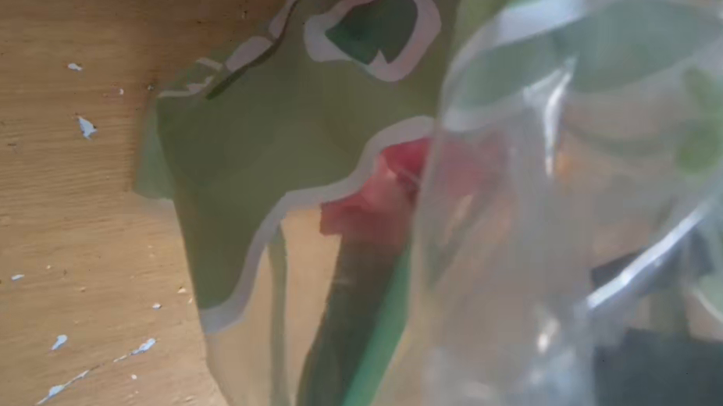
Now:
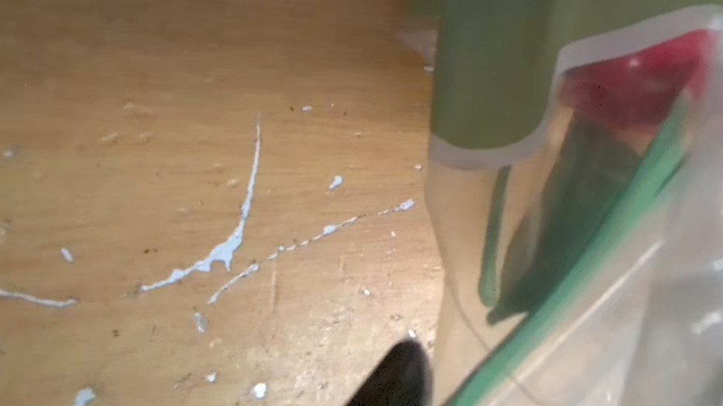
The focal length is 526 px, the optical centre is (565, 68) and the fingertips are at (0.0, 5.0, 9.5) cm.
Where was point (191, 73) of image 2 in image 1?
out of view
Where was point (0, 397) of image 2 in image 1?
out of view
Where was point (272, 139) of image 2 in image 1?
out of view
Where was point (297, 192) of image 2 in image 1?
[12, 362]
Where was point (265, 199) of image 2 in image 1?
out of view
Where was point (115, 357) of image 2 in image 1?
out of view
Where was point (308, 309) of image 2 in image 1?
out of view
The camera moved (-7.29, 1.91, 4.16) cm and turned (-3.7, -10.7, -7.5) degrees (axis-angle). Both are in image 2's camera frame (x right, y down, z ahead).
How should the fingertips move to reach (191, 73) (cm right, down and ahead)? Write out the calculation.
In image 1: out of view, so can't triangulate
Depth ~ 16.4 cm
Right of the camera = (x - centre x) * depth / focal length = (191 - 565) * 16.4 / 526 = -11.7 cm
Down from the camera = (y - centre y) * depth / focal length = (73 - 68) * 16.4 / 526 = 0.2 cm
From the fingertips = (right, down, depth) - fingertips = (-11.7, 0.2, 16.4) - (0.0, 5.0, 9.5) = (-11.7, -4.8, 6.9) cm
If I closed now, would that point be between the fingertips? no
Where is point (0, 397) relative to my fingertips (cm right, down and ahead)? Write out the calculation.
In image 1: out of view, so can't triangulate
Depth ~ 15.0 cm
Right of the camera ~ -16.2 cm
Down from the camera ~ 8.8 cm
From the fingertips = (right, down, depth) - fingertips = (-16.2, 8.8, 15.0) - (0.0, 5.0, 9.5) = (-16.2, 3.8, 5.5) cm
If I closed now, would that point be between the fingertips? no
